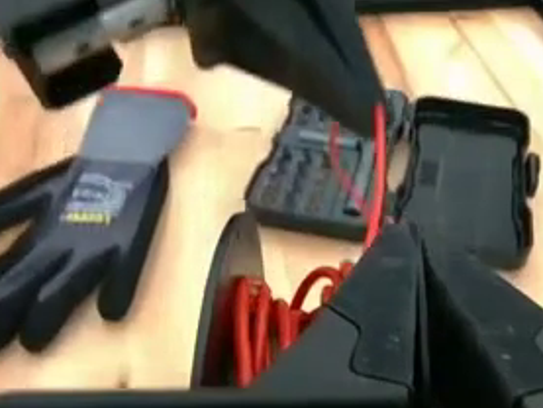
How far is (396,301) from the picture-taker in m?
0.077

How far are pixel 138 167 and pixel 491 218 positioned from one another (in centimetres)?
24.1

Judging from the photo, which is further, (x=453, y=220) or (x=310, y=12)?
(x=453, y=220)

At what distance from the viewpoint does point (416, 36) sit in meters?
0.605

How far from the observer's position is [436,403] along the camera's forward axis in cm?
8.8

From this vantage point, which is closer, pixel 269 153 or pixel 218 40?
pixel 218 40

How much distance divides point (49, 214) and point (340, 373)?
385mm

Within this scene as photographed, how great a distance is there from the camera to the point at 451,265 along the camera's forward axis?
0.289 ft

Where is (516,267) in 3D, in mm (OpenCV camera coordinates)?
(154, 40, 386)

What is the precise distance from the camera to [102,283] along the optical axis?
38.4 centimetres

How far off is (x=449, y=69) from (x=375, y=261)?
0.511m

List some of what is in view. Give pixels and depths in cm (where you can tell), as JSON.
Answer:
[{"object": "open black tool case", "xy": [463, 185], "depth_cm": 44.0}, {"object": "glove", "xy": [81, 224], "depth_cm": 41.2}, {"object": "red coil", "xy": [261, 320]}]

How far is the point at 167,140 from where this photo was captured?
0.468 metres

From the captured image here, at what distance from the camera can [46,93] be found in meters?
0.228

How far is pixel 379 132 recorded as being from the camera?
8.37 inches

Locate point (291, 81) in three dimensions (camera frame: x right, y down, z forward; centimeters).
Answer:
(0.8, -4.4, 22.6)

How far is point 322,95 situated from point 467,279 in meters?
0.144

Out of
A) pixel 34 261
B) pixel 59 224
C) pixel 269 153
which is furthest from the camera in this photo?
pixel 269 153
